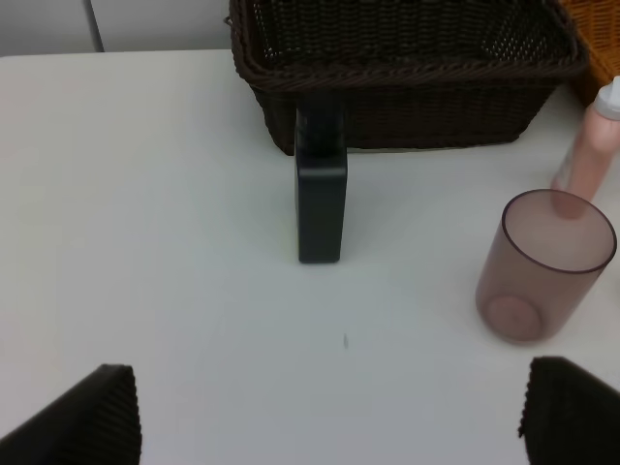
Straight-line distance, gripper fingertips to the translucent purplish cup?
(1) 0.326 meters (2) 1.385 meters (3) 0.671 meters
1
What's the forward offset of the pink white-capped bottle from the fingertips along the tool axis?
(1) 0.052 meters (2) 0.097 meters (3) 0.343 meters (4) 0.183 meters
3
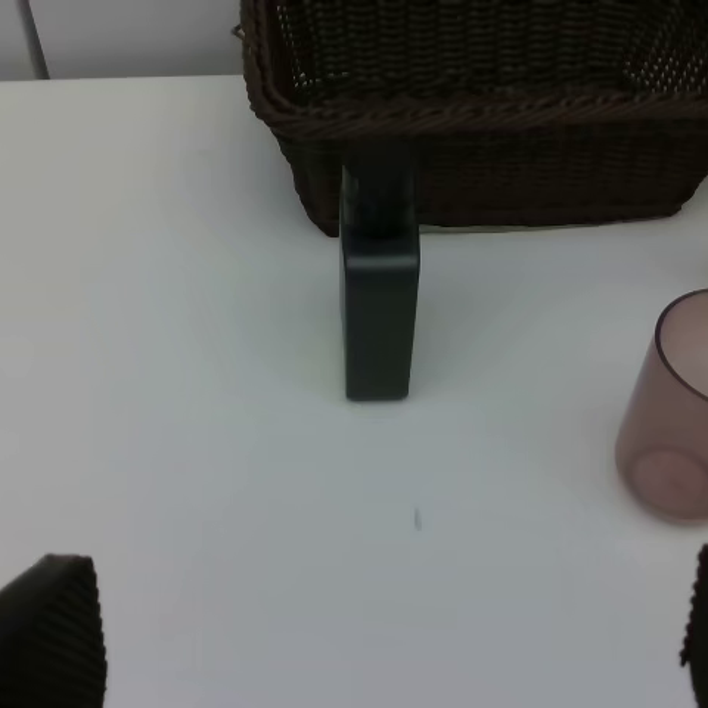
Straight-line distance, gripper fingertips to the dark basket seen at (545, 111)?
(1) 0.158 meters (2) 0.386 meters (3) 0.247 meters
2
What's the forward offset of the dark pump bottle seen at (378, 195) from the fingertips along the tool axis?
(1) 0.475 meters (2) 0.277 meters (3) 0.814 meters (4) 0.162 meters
2
